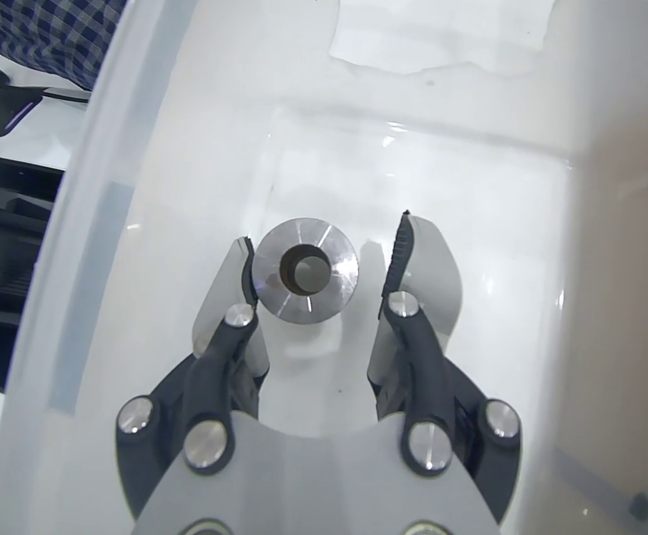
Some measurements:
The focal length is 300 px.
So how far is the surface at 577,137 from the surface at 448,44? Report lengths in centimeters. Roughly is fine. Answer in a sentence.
The 3D distance between the surface at 577,137 and the surface at 448,44 comes to 9 cm.
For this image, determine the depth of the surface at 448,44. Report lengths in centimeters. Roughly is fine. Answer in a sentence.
In this image, the depth of the surface at 448,44 is roughly 10 cm.
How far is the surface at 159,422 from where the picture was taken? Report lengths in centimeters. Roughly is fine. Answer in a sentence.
From where the picture was taken, the surface at 159,422 is about 7 cm away.
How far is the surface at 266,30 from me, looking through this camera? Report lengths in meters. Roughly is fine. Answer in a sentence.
The surface at 266,30 lies at roughly 0.11 m from the camera.
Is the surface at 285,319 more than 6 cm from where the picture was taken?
Yes.
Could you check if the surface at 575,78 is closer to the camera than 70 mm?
No.
